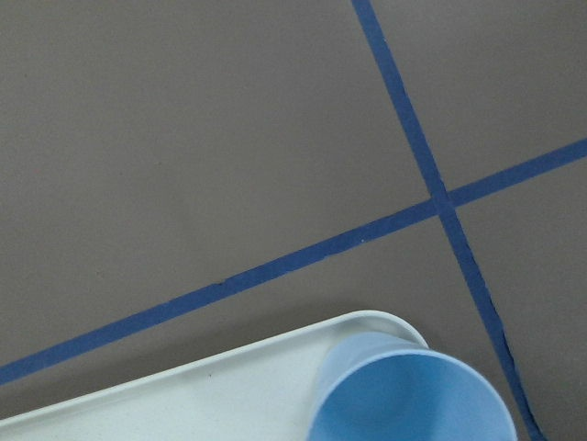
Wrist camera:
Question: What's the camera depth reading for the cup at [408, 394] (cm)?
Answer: 23

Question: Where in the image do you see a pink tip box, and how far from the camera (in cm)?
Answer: Not in frame

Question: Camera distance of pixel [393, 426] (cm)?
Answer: 23

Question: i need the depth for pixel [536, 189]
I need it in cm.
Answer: 24

